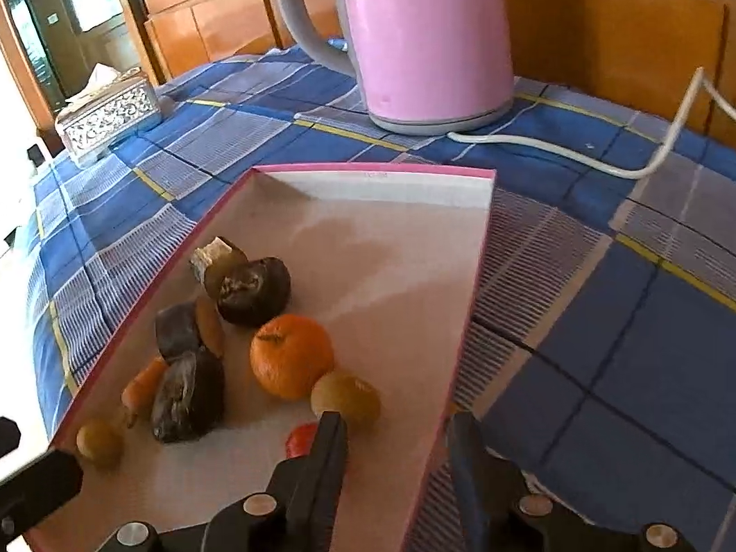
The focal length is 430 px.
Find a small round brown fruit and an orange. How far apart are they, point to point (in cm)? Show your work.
Small round brown fruit: pixel (338, 390), depth: about 17.1 cm
Orange: pixel (292, 347), depth: about 17.6 cm
Gap across the image: about 2.6 cm
Depth gap = 17.6 - 17.1 = 0.5 cm
Straight-line distance = sqrt(gap across the image^2 + depth gap^2) = sqrt(2.6^2 + 0.5^2) = 2.6 cm
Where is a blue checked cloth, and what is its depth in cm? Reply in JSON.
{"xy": [689, 350], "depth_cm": 18.7}
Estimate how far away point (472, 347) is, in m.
0.206
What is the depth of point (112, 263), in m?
0.310
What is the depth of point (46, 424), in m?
0.225
